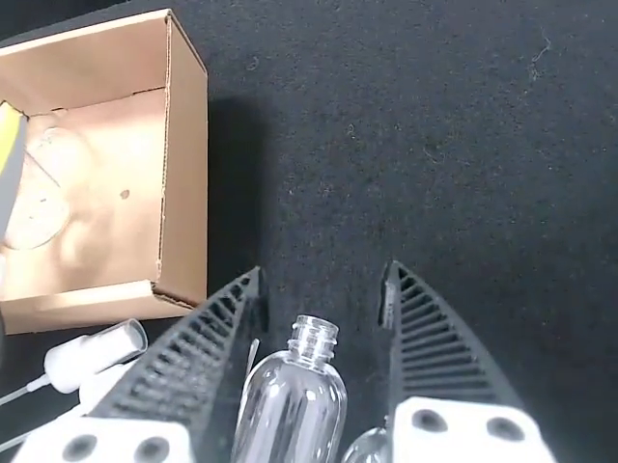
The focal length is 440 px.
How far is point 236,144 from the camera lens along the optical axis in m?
0.267

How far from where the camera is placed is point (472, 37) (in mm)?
261

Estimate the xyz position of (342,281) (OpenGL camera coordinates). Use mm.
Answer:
(19, -26, -214)

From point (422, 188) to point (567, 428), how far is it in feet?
0.394

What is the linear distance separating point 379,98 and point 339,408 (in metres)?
0.173

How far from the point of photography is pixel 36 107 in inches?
11.15

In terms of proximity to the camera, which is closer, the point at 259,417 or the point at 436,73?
the point at 259,417

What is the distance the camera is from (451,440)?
3.04 inches

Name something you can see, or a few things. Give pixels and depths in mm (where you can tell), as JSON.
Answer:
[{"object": "uncapped clear plastic bottle", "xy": [295, 405]}, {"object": "brown cardboard box", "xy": [184, 164], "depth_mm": 220}]

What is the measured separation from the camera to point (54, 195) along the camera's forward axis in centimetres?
26.2

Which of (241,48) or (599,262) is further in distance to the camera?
(241,48)

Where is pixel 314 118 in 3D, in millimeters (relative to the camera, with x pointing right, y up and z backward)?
(7, 66, -262)

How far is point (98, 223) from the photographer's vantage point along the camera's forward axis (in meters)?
0.258

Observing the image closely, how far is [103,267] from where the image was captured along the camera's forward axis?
246 mm

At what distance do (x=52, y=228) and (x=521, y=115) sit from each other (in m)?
0.270

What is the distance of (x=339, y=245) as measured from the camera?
22.2 centimetres
